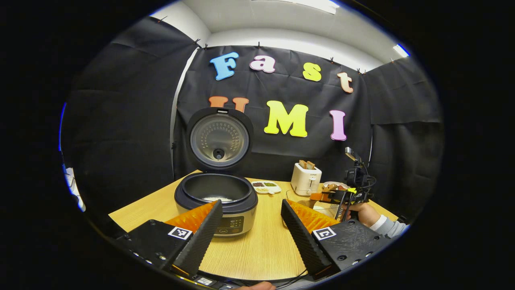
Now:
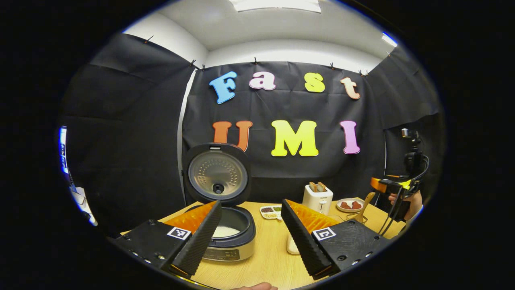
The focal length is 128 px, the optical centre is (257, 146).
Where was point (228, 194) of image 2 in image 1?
[227, 160]
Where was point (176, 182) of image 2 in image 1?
[166, 156]
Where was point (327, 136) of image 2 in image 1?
[317, 121]
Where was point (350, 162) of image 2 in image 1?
[336, 149]
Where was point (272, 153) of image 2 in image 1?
[265, 130]
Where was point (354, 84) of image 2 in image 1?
[349, 79]
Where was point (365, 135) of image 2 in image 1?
[353, 125]
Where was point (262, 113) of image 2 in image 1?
[258, 93]
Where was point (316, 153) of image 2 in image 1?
[305, 134]
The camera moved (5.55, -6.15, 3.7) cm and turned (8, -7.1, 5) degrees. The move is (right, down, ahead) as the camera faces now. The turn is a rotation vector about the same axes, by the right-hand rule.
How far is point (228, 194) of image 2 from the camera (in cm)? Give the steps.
In image 1: (227, 160)
Lens distortion: too large to triangulate
Depth by eye ≈ 38.9 cm
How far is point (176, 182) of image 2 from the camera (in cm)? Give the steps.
In image 1: (166, 156)
Lens distortion: too large to triangulate
Depth by eye ≈ 85.2 cm
